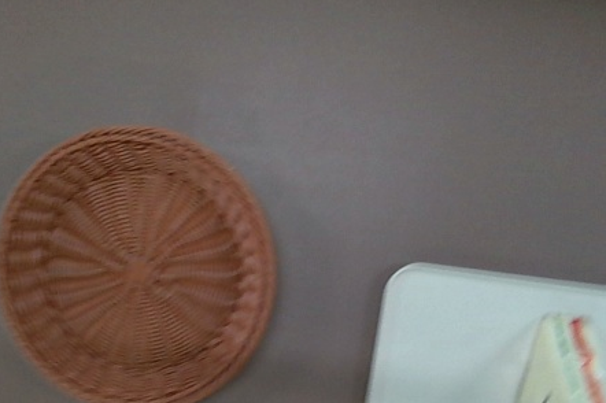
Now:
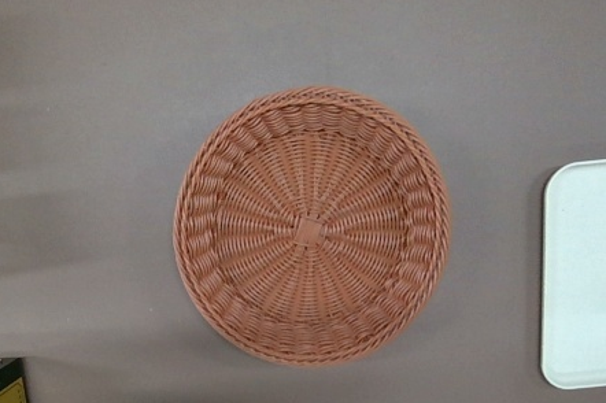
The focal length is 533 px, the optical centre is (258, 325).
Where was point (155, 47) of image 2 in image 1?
[26, 55]
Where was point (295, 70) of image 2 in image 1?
[160, 109]
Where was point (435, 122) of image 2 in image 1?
[289, 192]
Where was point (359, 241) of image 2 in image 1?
[190, 294]
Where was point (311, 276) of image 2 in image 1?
[137, 317]
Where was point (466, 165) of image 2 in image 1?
[314, 241]
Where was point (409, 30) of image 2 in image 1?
[278, 97]
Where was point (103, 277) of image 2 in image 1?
out of view
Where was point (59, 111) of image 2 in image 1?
out of view
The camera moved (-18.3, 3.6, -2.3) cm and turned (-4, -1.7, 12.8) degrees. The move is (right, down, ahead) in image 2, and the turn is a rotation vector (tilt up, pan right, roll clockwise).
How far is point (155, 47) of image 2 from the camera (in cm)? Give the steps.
In image 1: (26, 55)
Lens distortion: small
Corrected for the turn = (26, 55) rotated by (4, 1.7, -12.8) degrees = (-22, 70)
Shift in x = -22 - 155 = -177 px
Pixels from centre = -22 - 258 = -280 px
Depth = (focal length · move right - pixels from centre · move ahead) / shift = (533 · (-18.3) - (-280) · (-2.3)) / (-177) = (-9753.9 - 644) / (-177) = -10397.9 / (-177) = 58.7 cm
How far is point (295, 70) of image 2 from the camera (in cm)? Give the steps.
In image 1: (160, 109)
Lens distortion: small
Corrected for the turn = (160, 109) rotated by (4, 1.7, -12.8) degrees = (123, 93)
Shift in x = 123 - 295 = -172 px
Pixels from centre = 123 - 258 = -135 px
Depth = (focal length · move right - pixels from centre · move ahead) / shift = (533 · (-18.3) - (-135) · (-2.3)) / (-172) = (-9753.9 - 310.5) / (-172) = -10064.4 / (-172) = 58.5 cm
